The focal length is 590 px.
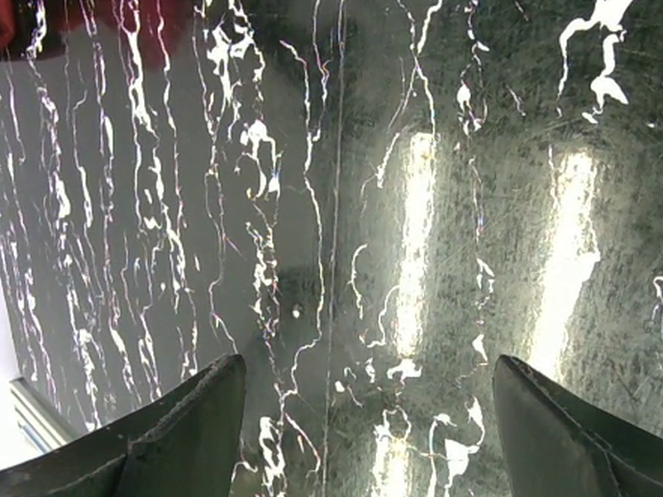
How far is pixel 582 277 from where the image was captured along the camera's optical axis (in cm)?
21.2

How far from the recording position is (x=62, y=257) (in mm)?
594

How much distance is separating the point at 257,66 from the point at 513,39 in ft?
0.494

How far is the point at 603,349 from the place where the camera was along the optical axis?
0.210m

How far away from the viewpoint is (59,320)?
2.118ft

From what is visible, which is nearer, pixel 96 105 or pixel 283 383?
pixel 283 383

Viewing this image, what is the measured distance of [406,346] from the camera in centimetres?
28.3

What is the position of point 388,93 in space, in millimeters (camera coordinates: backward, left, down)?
(-261, -25, -67)

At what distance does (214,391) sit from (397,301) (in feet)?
0.557

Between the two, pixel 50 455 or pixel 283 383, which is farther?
pixel 283 383

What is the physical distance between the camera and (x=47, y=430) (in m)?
0.777

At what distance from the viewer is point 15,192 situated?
0.648 meters

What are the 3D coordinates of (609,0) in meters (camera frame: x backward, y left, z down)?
(-0.188, -0.090, -0.080)

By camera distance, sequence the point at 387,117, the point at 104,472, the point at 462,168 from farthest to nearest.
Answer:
the point at 387,117 > the point at 462,168 > the point at 104,472

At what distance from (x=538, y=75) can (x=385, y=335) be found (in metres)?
0.142

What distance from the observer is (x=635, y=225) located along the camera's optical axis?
7.66 inches

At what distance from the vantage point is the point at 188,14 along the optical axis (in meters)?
0.356

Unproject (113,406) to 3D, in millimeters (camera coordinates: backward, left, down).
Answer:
(-590, 216, 158)

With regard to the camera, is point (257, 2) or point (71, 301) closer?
point (257, 2)

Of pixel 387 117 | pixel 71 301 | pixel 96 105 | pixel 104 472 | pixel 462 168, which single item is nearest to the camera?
pixel 104 472

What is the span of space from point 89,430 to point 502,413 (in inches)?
24.94

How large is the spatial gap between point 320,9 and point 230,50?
0.074 meters

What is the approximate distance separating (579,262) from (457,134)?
0.232ft
